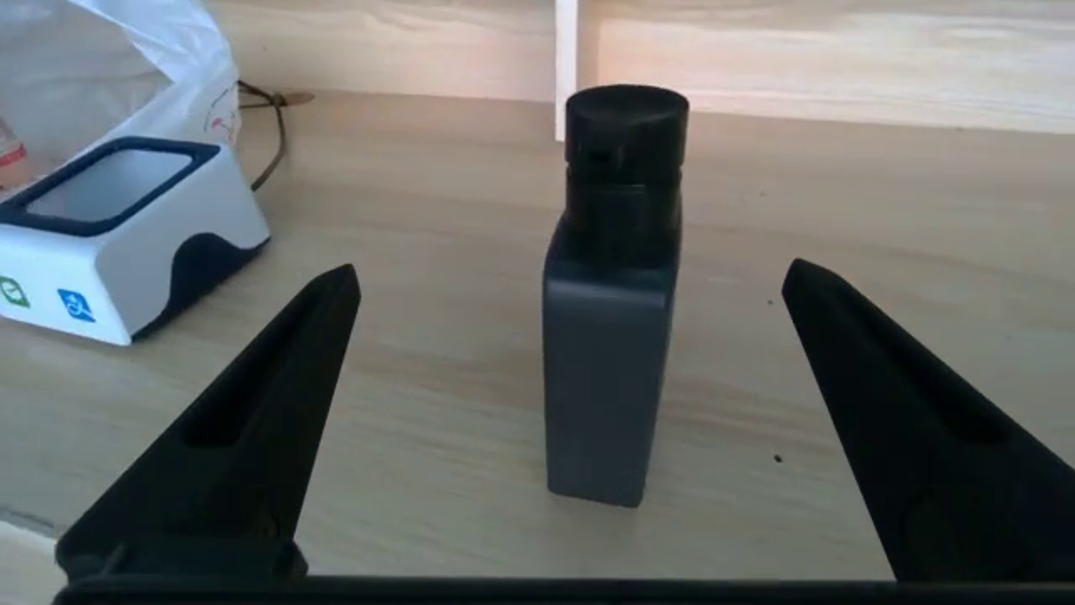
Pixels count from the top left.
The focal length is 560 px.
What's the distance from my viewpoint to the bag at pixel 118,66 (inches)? I'd say 22.0 in.
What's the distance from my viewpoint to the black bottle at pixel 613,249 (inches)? I'd say 5.6 in.
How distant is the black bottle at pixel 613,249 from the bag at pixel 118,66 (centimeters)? Approximately 64.3 cm.
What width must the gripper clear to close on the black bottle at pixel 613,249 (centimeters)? Close to 3.3 cm.
